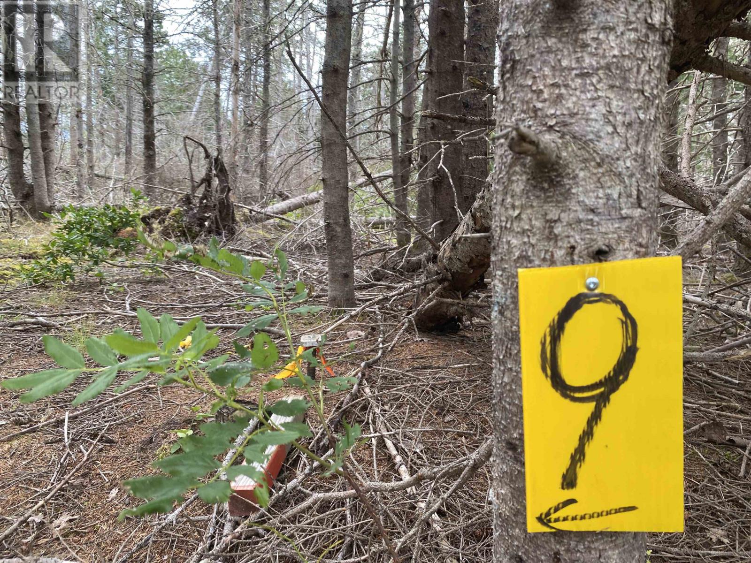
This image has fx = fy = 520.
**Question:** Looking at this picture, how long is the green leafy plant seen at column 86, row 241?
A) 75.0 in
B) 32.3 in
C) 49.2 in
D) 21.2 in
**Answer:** C

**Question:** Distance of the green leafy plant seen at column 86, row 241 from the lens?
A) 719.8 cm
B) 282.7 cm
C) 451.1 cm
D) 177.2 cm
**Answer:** C

